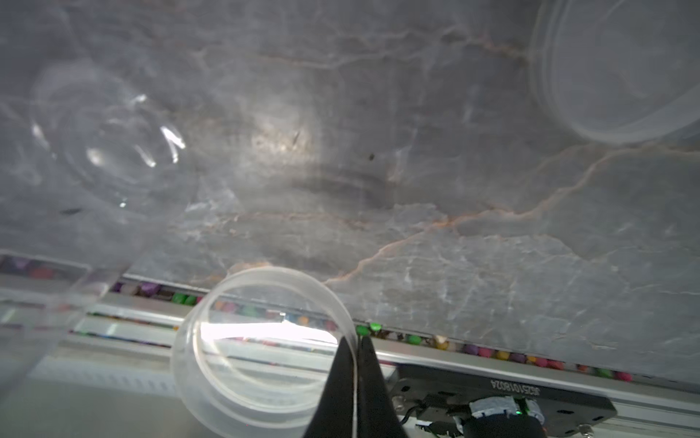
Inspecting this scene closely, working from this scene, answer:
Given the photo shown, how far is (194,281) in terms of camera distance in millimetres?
146

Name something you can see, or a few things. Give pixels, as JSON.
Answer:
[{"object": "clear lid", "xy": [265, 341]}]

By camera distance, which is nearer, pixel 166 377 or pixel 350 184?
pixel 350 184

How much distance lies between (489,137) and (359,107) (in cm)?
5.1

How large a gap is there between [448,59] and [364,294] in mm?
116

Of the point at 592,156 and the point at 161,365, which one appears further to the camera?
the point at 161,365

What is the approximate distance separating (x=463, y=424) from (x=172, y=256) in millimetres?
252

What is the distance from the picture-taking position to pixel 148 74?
85mm

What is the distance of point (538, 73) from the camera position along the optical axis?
8.1 centimetres

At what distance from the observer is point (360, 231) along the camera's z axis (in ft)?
0.39

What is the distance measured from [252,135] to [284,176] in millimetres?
19

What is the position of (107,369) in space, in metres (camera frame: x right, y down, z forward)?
(-0.208, 0.124, 0.208)

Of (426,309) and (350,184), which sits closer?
(350,184)

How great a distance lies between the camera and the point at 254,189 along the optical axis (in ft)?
0.36

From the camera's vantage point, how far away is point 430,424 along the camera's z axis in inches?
8.42

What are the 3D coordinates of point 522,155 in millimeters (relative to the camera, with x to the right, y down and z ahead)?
(67, -21, 96)

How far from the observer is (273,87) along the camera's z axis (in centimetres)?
8.6

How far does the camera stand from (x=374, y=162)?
100mm
